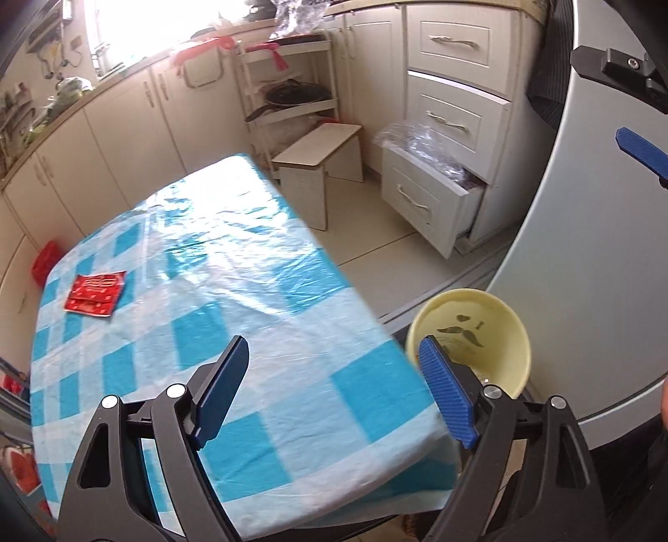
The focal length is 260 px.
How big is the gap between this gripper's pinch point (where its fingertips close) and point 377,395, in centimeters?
6.1

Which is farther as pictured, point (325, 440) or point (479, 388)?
point (325, 440)

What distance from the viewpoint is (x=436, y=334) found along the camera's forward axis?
50.3cm

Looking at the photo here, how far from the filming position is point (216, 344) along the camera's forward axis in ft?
0.632

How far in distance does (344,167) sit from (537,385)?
1.036 metres

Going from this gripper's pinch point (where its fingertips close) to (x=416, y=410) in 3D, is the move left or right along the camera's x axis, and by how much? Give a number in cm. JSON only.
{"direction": "right", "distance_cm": 5.5}

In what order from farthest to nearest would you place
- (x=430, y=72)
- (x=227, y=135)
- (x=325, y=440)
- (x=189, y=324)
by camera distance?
(x=227, y=135), (x=430, y=72), (x=189, y=324), (x=325, y=440)

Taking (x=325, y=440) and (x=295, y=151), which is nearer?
(x=325, y=440)

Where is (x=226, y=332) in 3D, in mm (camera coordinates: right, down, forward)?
(-89, 51, 199)

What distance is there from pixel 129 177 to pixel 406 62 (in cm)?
127.5

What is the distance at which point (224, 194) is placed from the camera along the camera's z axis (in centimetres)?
33.3

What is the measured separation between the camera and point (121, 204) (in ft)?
3.193

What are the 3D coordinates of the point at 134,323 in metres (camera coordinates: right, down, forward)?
(-0.211, 0.056, 0.211)

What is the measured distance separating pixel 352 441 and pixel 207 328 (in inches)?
5.91

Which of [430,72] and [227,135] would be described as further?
[227,135]

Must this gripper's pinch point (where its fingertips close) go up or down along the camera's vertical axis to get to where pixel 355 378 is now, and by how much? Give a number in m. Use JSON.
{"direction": "down", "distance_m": 0.038}

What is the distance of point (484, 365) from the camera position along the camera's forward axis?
1.472 feet

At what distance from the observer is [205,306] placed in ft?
0.715

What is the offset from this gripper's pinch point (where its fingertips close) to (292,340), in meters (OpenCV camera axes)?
(-0.030, 0.017, 0.059)

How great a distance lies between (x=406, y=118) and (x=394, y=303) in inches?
21.98

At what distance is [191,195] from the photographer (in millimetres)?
346

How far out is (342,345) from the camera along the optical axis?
181 mm

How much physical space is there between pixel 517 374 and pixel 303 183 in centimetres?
75.6

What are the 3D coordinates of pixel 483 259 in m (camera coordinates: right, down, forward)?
(0.506, -0.038, 0.758)

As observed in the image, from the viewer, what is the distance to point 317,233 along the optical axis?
2.908 feet

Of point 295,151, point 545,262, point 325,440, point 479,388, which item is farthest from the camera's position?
point 295,151

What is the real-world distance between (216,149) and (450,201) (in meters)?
1.079
